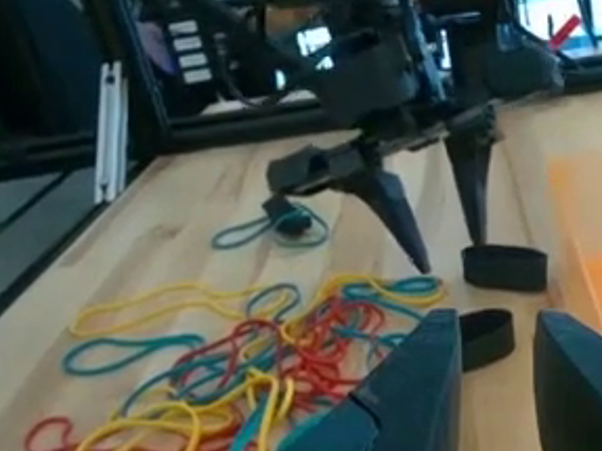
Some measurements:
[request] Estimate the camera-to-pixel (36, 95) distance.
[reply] 118.0in
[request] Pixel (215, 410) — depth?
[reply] 14.1in
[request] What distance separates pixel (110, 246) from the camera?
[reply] 23.6in
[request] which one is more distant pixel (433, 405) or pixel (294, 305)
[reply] pixel (294, 305)
